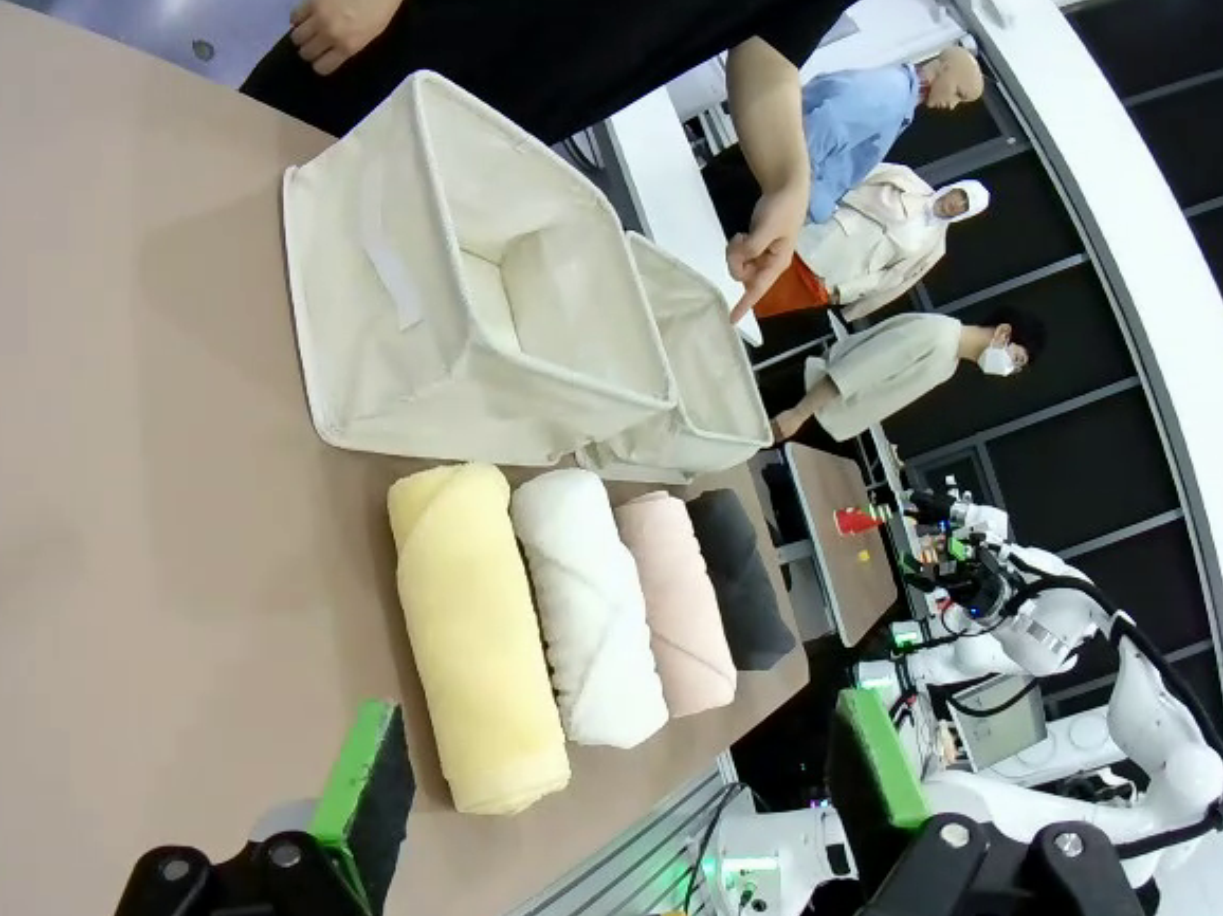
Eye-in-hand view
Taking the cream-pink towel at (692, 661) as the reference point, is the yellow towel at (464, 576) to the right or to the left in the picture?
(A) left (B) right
(A)
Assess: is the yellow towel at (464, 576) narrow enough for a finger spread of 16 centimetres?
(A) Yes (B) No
(A)
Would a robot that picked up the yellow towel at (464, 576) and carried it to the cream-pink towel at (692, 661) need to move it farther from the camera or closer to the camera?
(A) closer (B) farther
(B)
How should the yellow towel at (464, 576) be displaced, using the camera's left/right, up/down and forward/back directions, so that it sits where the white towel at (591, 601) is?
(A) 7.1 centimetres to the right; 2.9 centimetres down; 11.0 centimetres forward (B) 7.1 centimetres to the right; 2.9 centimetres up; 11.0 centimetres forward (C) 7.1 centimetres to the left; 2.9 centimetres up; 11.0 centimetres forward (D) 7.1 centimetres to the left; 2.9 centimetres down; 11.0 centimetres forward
(A)
